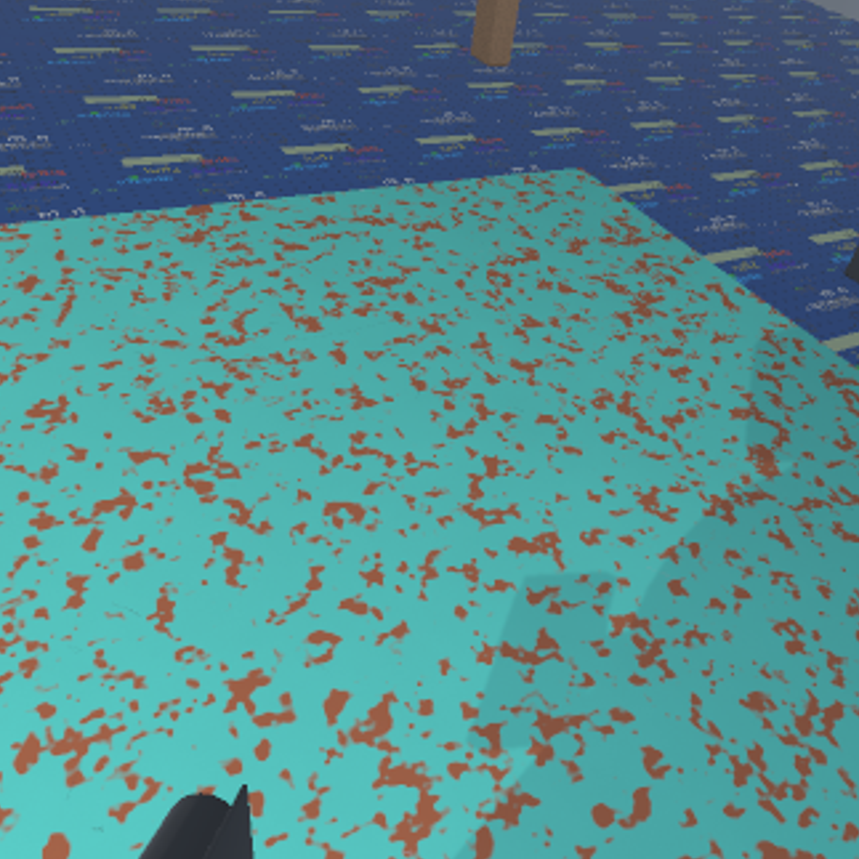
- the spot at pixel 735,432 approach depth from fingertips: 22 cm
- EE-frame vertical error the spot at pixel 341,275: up: 8 cm
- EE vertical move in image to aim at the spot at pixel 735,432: up
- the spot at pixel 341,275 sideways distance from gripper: left: 8 cm
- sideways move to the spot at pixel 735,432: right: 8 cm
